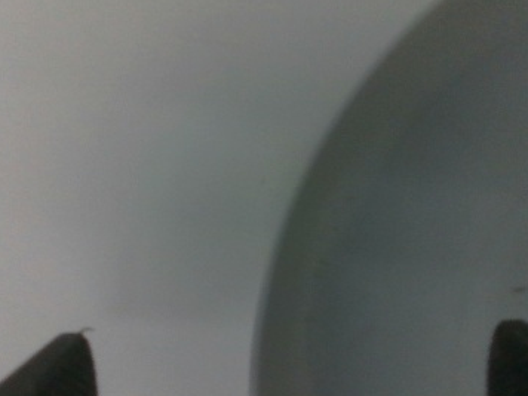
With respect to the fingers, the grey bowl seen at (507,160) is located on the right.
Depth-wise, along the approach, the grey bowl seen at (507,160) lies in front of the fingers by 3.6 centimeters.
